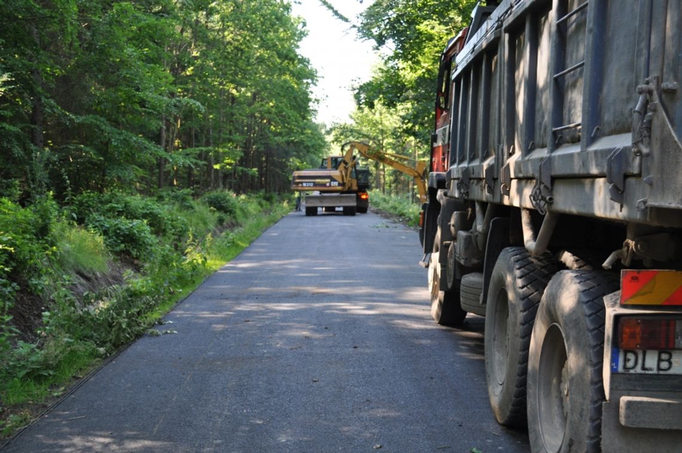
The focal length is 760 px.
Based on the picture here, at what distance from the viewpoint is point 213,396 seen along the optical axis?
18.7 feet

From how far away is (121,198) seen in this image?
15664 millimetres

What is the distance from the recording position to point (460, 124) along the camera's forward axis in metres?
7.73

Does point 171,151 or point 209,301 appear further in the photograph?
point 171,151

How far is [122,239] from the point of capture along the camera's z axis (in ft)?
43.5

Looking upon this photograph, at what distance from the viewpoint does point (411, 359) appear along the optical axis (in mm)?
6902

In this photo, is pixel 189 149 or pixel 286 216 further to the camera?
pixel 286 216

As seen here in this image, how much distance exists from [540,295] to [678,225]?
1972mm

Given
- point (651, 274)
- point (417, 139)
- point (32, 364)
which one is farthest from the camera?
point (417, 139)

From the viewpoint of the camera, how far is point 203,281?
41.2 feet

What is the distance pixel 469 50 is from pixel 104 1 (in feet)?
37.6

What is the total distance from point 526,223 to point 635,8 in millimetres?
1980

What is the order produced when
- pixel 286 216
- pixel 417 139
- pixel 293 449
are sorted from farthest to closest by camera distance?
pixel 286 216 → pixel 417 139 → pixel 293 449

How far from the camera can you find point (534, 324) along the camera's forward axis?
14.0 ft

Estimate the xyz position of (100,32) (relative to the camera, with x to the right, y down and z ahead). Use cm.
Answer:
(-478, -387, 1506)

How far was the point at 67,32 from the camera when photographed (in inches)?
522

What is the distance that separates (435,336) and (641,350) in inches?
197

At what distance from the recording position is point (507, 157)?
18.0 feet

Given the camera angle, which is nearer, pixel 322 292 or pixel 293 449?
pixel 293 449

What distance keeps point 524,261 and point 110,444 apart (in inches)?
113

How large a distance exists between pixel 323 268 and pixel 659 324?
11.3 meters

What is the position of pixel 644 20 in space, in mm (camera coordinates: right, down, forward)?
(1186, -808, 2965)

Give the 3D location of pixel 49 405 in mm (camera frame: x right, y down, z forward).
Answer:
(-2134, 1312, 5555)
